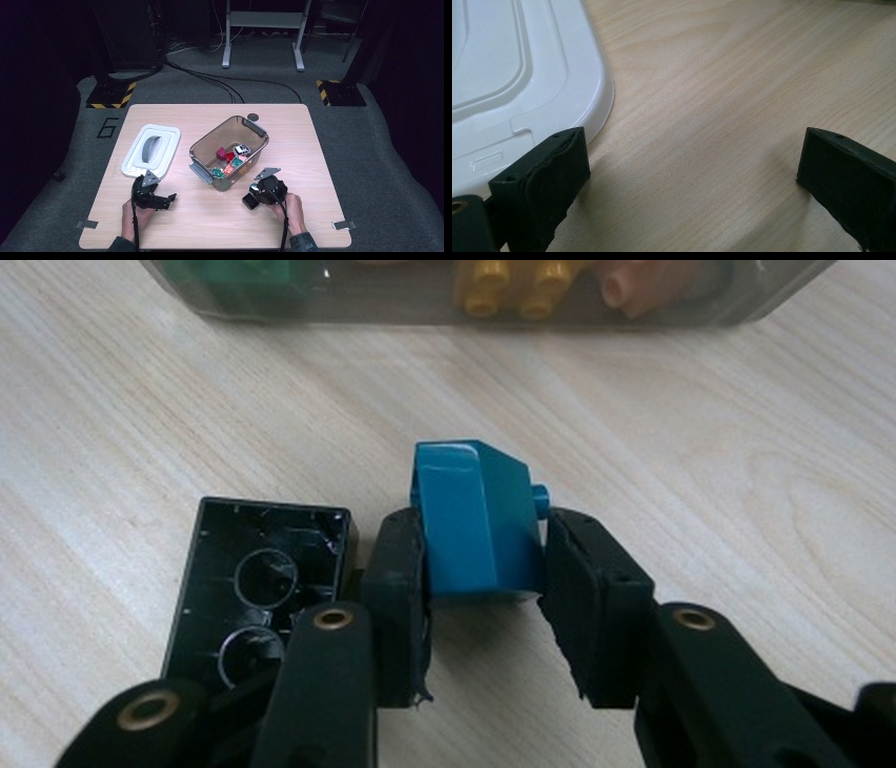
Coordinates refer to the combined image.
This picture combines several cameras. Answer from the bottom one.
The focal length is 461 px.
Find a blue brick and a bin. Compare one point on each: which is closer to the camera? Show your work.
Blue brick: at (476, 518), depth ≈ 8.4 cm
Bin: at (444, 303), depth ≈ 13.3 cm
Comparison: 8.4 < 13.3
Answer: blue brick
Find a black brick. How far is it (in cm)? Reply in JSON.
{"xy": [260, 587], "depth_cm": 9.6}
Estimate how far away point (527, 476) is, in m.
0.097
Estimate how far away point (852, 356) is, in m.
0.153
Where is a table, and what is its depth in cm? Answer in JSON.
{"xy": [763, 473], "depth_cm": 13.7}
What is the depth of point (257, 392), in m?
0.132
